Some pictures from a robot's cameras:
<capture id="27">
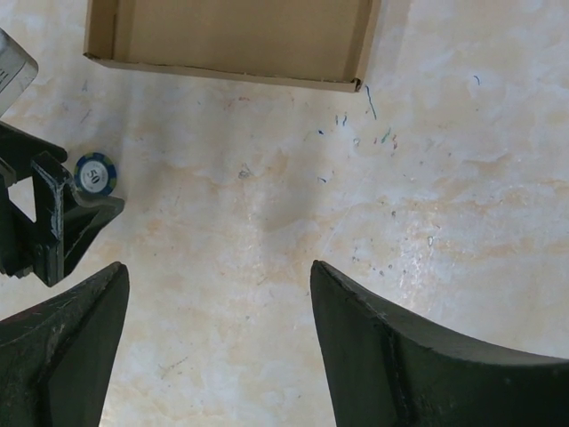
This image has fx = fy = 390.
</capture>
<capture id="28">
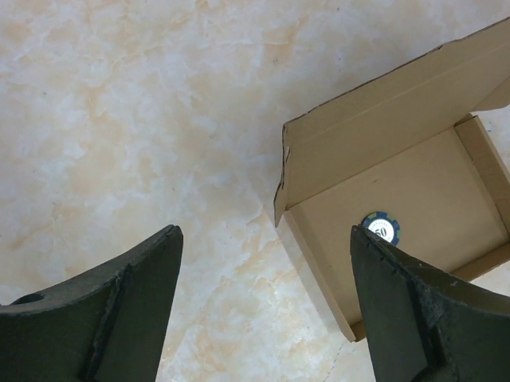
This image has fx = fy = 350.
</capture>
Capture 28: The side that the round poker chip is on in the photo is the right.
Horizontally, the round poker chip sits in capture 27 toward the left.
